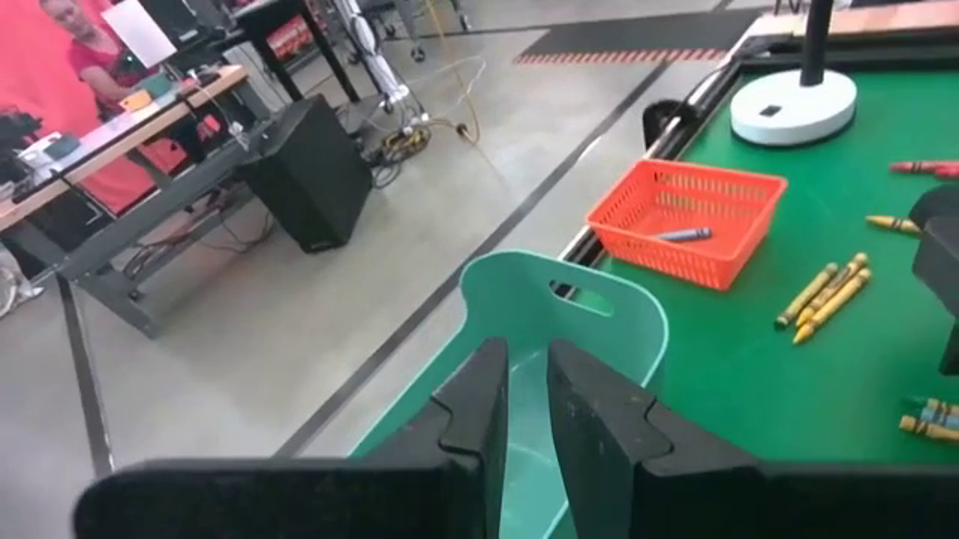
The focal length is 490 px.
remaining TCP advance to the yellow-gold crayon located at (860, 259) = 11.4in
fingertip distance (the grey-blue crayon located at (705, 232)) = 17.2in
lateral correction for the yellow-gold crayon located at (860, 259) = right
